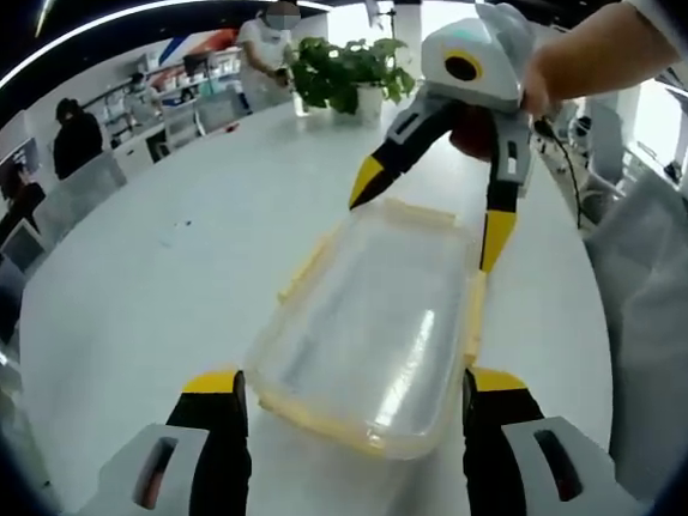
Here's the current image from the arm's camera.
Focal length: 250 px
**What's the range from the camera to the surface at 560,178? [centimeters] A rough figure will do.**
196 centimeters

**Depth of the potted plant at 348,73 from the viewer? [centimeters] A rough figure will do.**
53 centimeters

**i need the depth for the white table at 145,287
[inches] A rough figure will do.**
10 inches

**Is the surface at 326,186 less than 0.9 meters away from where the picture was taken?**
yes

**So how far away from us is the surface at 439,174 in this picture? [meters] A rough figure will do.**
0.40 meters

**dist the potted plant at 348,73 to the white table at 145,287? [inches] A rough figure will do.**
25 inches

